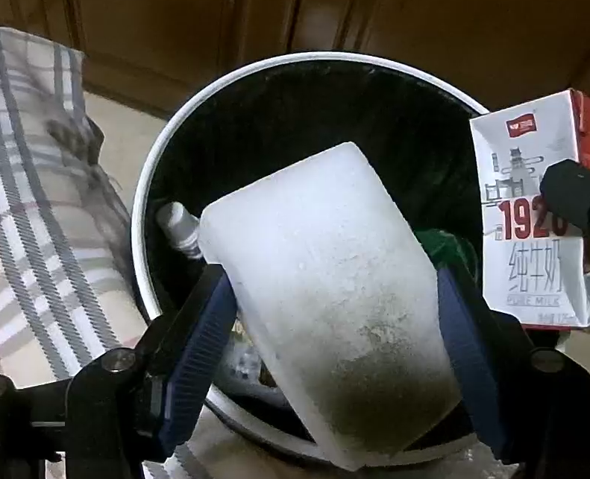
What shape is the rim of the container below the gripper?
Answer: The rim is round, like a circle.
What's the z-distance of the spot at [322, 252] from the camera, in centimetres?
Answer: Approx. 11.1 centimeters
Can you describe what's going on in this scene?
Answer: A dark two-fingered gripper is holding a whitish block over a round bin with a dark inside and a pale rim. Plaid fabric lies on the left, a printed carton is on the right, and brown wooden panels are in the background.
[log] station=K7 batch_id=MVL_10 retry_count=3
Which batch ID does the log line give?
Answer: MVL_10
Report the depth value at the round bin near [175, 152]. Measure in centimetres.
Answer: Approx. 19.5 centimeters
What is the depth value of the white foam block near [324, 264], in centimetres?
Answer: Approx. 11.0 centimeters
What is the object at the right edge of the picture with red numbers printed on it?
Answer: A milk carton
How far apart are the spot at [344, 360] and the round bin near [175, 152] in real space, point to point, in centimetres?
Answer: Approx. 12.7 centimeters
